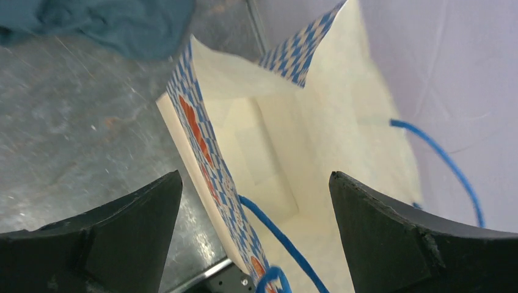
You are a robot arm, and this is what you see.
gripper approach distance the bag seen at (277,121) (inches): 8.2
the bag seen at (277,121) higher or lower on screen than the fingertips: higher
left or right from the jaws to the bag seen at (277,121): right
